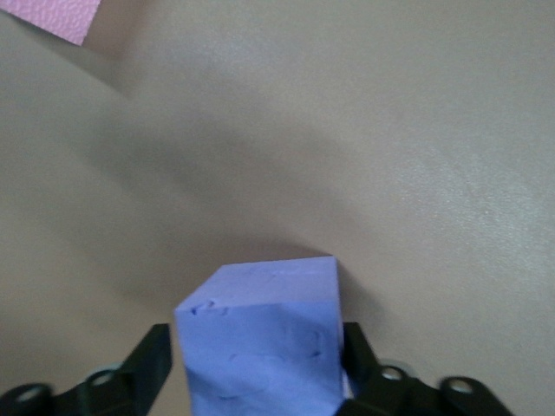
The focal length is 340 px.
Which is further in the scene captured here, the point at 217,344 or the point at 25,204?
the point at 25,204

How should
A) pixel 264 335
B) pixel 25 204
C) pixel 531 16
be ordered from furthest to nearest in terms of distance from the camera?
pixel 25 204 > pixel 531 16 > pixel 264 335

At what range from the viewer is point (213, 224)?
0.18m

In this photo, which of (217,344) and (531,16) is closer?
(217,344)

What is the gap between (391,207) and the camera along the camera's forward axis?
0.536 ft

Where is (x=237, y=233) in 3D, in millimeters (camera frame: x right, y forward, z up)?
(-22, 178, -13)

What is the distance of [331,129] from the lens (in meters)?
0.16

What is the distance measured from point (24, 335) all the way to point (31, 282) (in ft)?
0.12

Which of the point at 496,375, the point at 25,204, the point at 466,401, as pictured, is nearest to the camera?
the point at 466,401

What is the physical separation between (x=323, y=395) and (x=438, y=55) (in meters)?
0.15

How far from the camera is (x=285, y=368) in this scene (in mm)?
117

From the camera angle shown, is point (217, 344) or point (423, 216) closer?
point (217, 344)

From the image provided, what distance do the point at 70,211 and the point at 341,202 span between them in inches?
6.00

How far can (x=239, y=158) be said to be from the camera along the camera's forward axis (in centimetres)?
17.2

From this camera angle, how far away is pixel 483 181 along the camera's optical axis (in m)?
0.15

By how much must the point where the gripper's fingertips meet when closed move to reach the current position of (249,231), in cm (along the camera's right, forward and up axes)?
(-0.5, 1.3, 4.8)

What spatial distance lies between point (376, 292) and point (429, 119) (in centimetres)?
8.8

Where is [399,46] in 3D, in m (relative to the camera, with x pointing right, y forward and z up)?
(0.055, 0.154, 0.075)

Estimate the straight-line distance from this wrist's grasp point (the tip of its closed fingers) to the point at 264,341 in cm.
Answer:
4.9

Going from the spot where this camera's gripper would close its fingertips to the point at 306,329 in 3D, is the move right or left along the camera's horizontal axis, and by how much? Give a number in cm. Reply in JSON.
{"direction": "right", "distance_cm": 2.0}

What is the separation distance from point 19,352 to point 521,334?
28.5 cm

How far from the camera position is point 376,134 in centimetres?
16.0

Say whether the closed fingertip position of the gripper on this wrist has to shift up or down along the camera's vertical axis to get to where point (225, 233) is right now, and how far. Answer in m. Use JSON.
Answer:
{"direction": "up", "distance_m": 0.047}

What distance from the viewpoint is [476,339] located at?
0.16 meters

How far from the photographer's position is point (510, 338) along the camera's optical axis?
16.2 cm

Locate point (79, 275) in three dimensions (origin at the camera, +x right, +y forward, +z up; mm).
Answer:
(-118, 196, -39)

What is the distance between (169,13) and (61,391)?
0.23m
